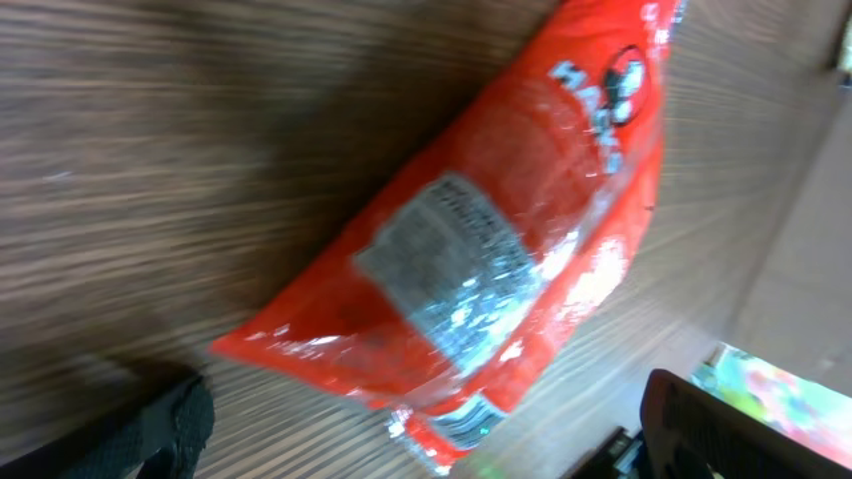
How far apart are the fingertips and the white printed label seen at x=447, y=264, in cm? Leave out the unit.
3
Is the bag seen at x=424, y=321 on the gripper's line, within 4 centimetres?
Yes.
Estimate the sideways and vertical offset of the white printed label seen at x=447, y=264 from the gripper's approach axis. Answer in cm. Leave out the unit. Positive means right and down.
1, -3
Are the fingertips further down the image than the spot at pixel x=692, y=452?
No.
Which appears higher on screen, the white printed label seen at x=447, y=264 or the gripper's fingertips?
The white printed label seen at x=447, y=264.
